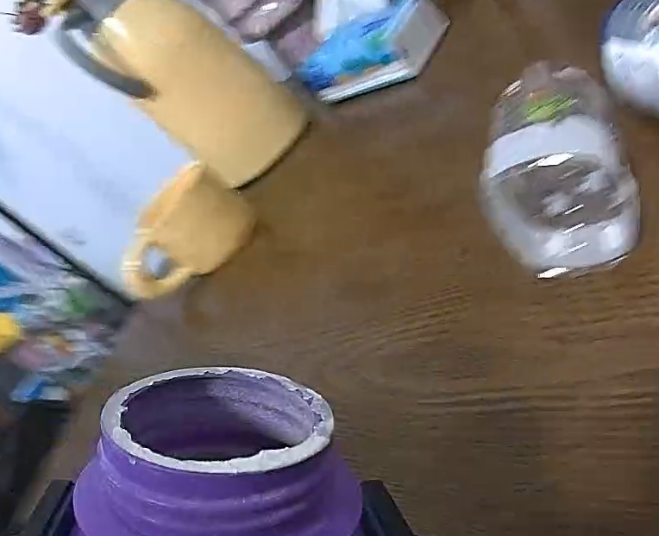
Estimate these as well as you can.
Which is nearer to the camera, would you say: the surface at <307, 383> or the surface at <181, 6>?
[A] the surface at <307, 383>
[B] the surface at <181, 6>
[A]
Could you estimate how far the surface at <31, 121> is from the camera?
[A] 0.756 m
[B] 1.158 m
[B]
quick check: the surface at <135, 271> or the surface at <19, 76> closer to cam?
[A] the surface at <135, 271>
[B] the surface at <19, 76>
[A]
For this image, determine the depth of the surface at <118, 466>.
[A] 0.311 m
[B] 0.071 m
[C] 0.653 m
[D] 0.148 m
[B]
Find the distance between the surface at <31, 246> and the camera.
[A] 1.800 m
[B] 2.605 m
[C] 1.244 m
[A]
